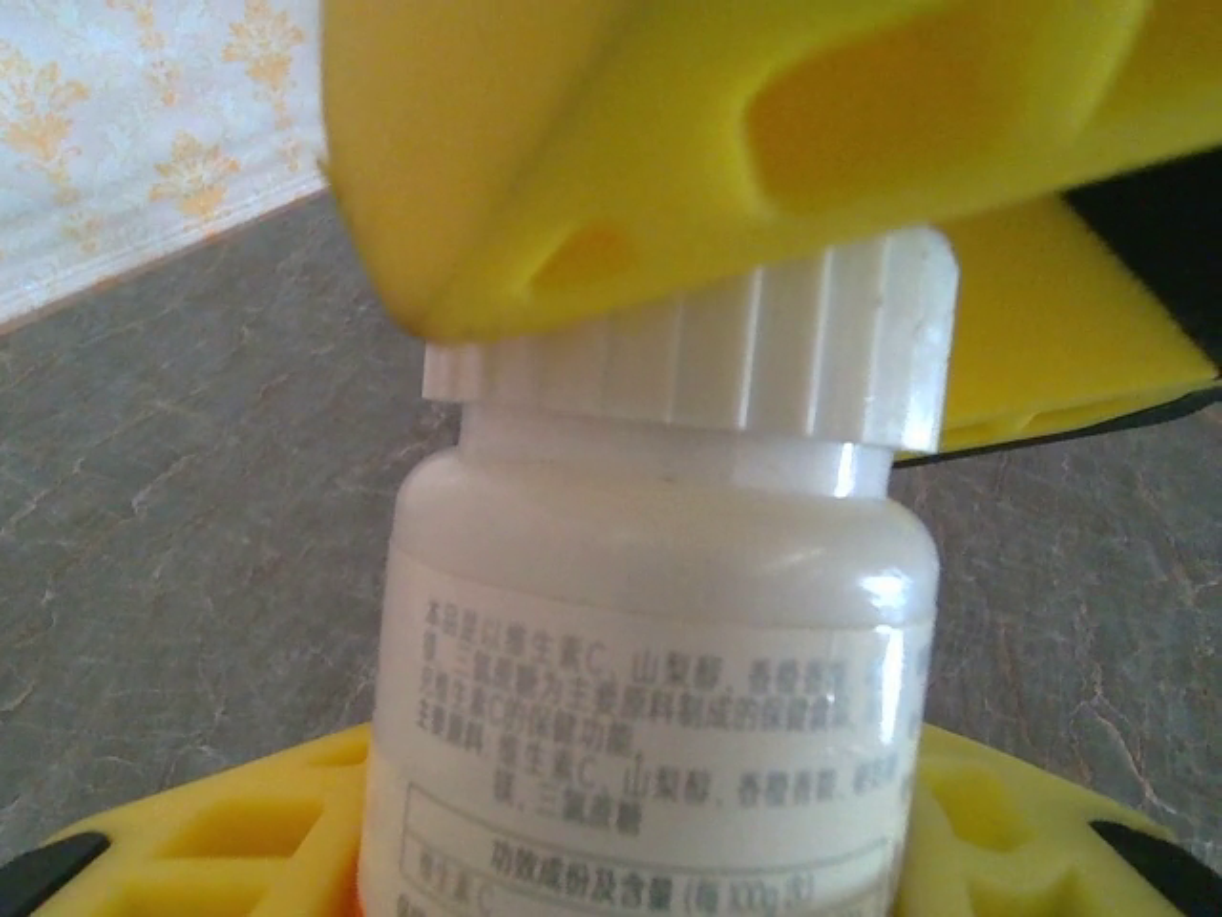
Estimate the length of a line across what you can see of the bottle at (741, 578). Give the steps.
Physical size: about 4.4 cm
Edge pixels: (389, 557), (936, 590)
Apparent size = sqrt((936 - 389)^2 + (590 - 557)^2) = 548 px
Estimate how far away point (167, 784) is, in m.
0.248
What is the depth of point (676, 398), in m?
0.053
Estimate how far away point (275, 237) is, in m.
0.486
